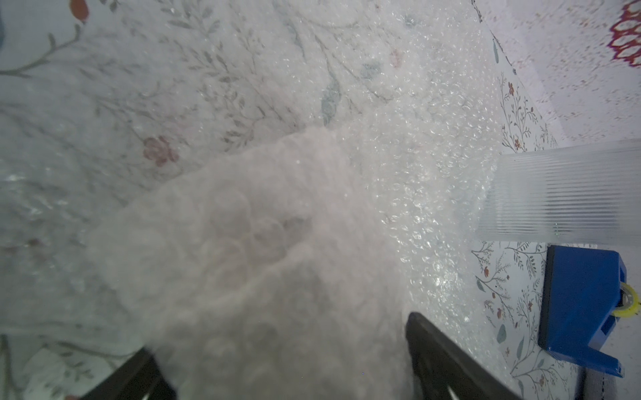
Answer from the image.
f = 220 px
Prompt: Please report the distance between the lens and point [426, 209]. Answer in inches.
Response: 7.4 inches

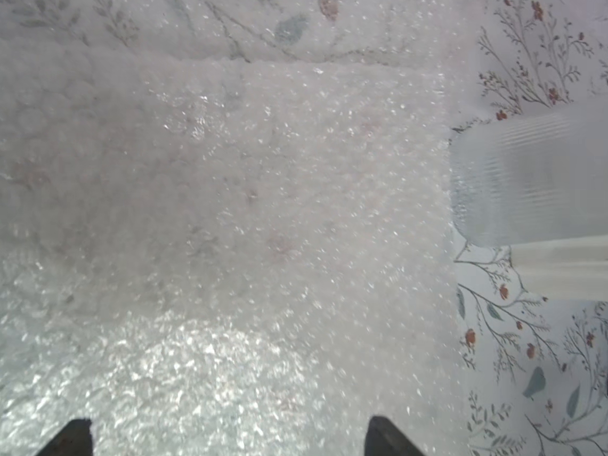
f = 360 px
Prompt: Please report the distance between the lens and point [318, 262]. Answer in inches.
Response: 7.9 inches

